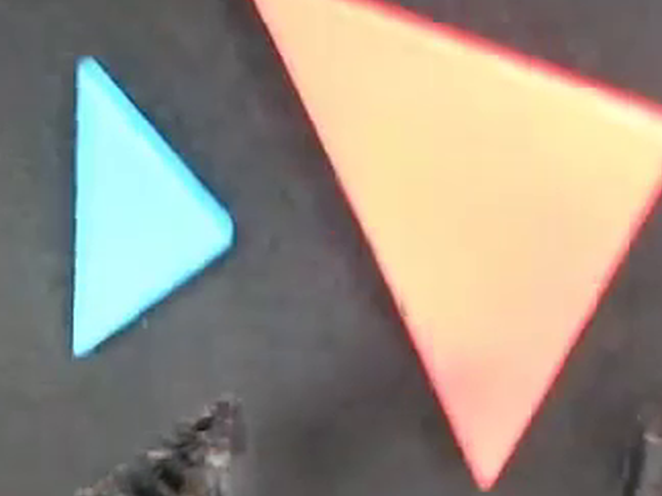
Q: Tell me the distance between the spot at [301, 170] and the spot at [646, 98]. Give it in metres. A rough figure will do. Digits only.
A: 0.05
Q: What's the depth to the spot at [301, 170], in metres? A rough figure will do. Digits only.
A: 0.15
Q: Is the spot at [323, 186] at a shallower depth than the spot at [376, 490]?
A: yep
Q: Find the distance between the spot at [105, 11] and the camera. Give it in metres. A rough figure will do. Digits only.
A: 0.14
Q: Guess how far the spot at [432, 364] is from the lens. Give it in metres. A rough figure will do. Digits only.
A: 0.16
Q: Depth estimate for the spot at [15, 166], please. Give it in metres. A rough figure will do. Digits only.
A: 0.16
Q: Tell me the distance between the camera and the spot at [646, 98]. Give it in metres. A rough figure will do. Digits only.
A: 0.14
